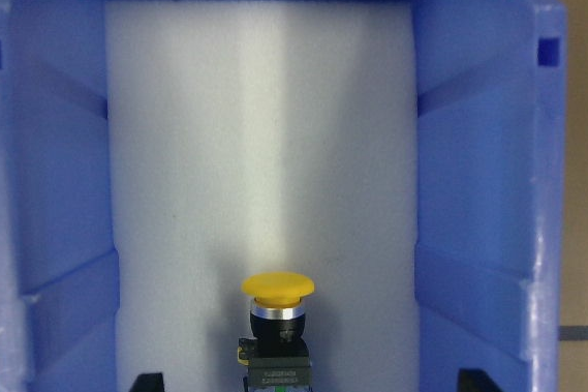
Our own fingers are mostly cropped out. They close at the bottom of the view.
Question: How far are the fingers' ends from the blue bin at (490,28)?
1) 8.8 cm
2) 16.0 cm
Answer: 2

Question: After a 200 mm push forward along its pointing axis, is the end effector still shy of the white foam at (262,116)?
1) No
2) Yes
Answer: 1

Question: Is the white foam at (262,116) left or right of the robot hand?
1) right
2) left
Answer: 2

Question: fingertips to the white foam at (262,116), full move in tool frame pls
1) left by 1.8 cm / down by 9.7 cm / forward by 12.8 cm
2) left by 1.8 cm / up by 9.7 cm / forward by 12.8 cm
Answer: 2

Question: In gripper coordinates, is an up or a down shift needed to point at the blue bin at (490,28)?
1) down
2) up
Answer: 2

